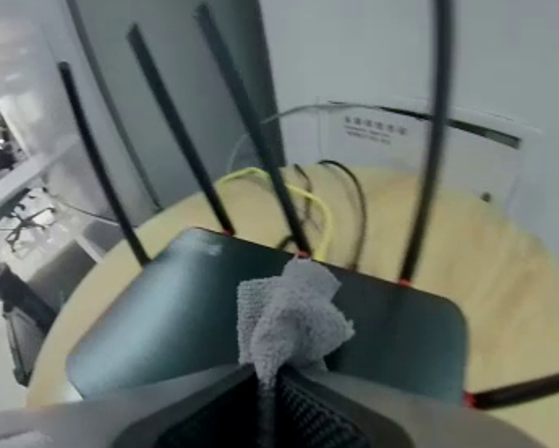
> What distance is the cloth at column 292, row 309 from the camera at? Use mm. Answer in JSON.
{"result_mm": 104}
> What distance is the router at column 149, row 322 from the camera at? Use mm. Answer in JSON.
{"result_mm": 157}
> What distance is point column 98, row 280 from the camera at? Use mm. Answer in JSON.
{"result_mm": 254}
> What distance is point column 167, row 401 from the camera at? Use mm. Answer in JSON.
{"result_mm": 61}
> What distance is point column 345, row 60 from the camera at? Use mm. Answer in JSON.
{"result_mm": 338}
